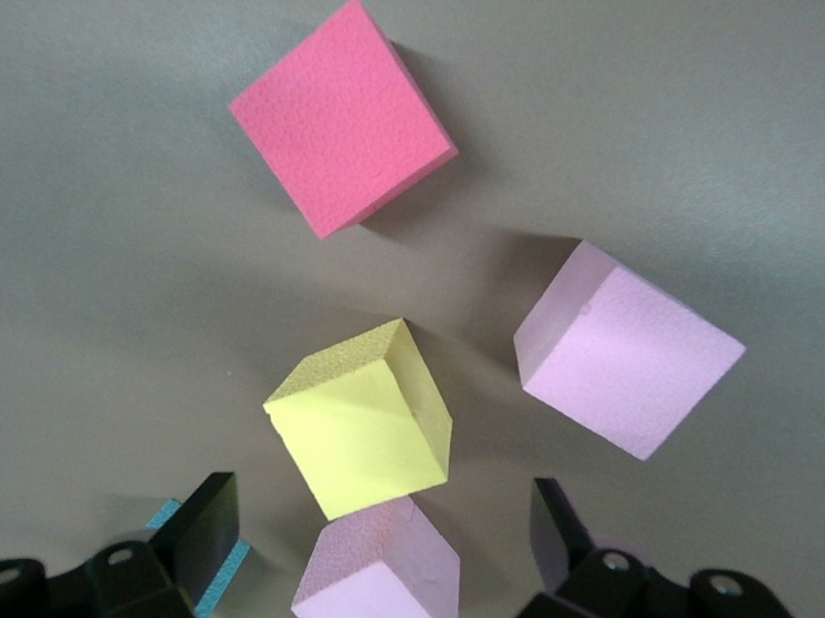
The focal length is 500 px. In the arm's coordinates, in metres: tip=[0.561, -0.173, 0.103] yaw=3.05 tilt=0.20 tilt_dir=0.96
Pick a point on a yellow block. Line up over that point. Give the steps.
Yellow block: pixel (359, 415)
Where the gripper would land: (403, 430)
Gap right in the image ≈ -0.019 m
Gap up in the image ≈ 0.006 m
Image right, in the arm's axes = (cos(yaw), sin(yaw)) = (cos(3.05), sin(3.05)) = (-0.996, 0.091)
Image up, in the arm's axes = (-sin(yaw), cos(yaw)) = (-0.091, -0.996)
Move = gap right × image right + gap up × image up = -0.019 × (-0.996, 0.091) + 0.006 × (-0.091, -0.996) = (0.018, -0.008) m
Target = tip + move = (0.561, -0.173) + (0.018, -0.008) = (0.579, -0.181) m
Length of the move = √(0.018² + (-0.008)²) = 0.01970 m
Lined up to begin with (within 0.02 m)? 0.01970 < 0.02, so yes
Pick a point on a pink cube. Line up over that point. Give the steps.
Pink cube: pixel (382, 563)
Where the gripper would land: (403, 430)
Gap right in the image ≈ -0.012 m
Gap up in the image ≈ -0.072 m
Image right, in the arm's axes = (cos(yaw), sin(yaw)) = (cos(3.05), sin(3.05)) = (-0.996, 0.091)
Image up, in the arm's axes = (-sin(yaw), cos(yaw)) = (-0.091, -0.996)
Move = gap right × image right + gap up × image up = -0.012 × (-0.996, 0.091) + (-0.072) × (-0.091, -0.996) = (0.019, 0.071) m
Target = tip + move = (0.561, -0.173) + (0.019, 0.071) = (0.580, -0.102) m
Length of the move = √(0.019² + 0.071²) = 0.073 m
Lined up to begin with (within 0.02 m)? 0.073 ≥ 0.02, so no
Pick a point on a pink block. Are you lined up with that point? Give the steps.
Pink block: pixel (611, 350)
Where the gripper would land: (403, 430)
Gap right in the image ≈ 0.082 m
Gap up in the image ≈ 0.039 m
Image right, in the arm's axes = (cos(yaw), sin(yaw)) = (cos(3.05), sin(3.05)) = (-0.996, 0.091)
Image up, in the arm's axes = (-sin(yaw), cos(yaw)) = (-0.091, -0.996)
Move = gap right × image right + gap up × image up = 0.082 × (-0.996, 0.091) + 0.039 × (-0.091, -0.996) = (-0.085, -0.031) m
Target = tip + move = (0.561, -0.173) + (-0.085, -0.031) = (0.476, -0.204) m
Length of the move = √((-0.085)² + (-0.031)²) = 0.090 m
Lined up (within 0.02 m)? 0.090 ≥ 0.02, so no
